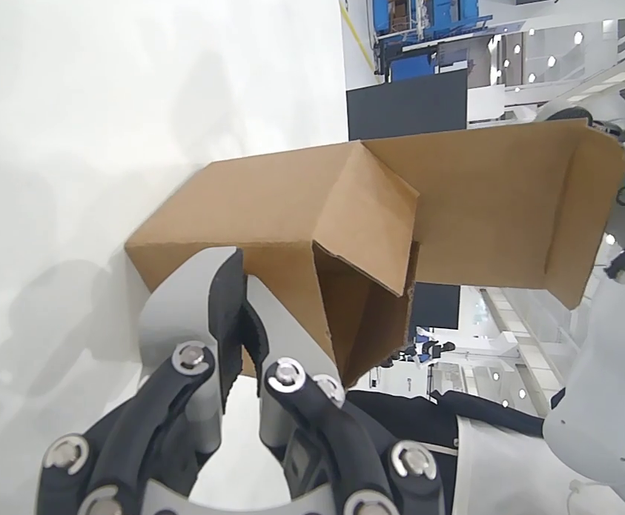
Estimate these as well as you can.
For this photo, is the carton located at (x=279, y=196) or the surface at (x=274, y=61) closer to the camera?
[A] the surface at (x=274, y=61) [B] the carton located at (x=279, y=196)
[B] the carton located at (x=279, y=196)
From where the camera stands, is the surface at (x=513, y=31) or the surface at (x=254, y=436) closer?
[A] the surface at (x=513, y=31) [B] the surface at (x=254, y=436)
[B] the surface at (x=254, y=436)
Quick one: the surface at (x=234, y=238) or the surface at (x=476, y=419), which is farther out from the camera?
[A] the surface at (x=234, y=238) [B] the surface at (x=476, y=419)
[B] the surface at (x=476, y=419)
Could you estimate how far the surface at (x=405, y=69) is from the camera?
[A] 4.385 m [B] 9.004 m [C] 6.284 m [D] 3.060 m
[C] 6.284 m
